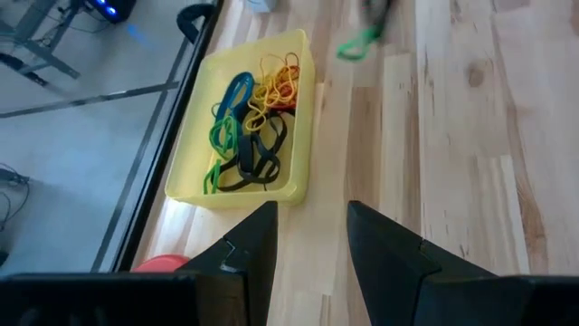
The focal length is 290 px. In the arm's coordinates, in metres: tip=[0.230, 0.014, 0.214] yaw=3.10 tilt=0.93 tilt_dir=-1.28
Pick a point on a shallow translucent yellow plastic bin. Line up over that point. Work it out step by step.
Shallow translucent yellow plastic bin: pixel (236, 60)
Where the gripper would land: (394, 287)
Error right in the image ≈ -0.188 m
Error up in the image ≈ 0.355 m
Image right, in the arm's axes = (cos(yaw), sin(yaw)) = (cos(3.10), sin(3.10)) = (-0.999, 0.042)
Image up, in the arm's axes = (-sin(yaw), cos(yaw)) = (-0.042, -0.999)
Move = error right × image right + error up × image up = -0.188 × (-0.999, 0.042) + 0.355 × (-0.042, -0.999) = (0.173, -0.363) m
Target = tip + move = (0.230, 0.014) + (0.173, -0.363) = (0.403, -0.349) m
Length of the move = √(0.173² + (-0.363)²) = 0.402 m
Already lined up (within 0.02 m)? 0.402 ≥ 0.02, so no
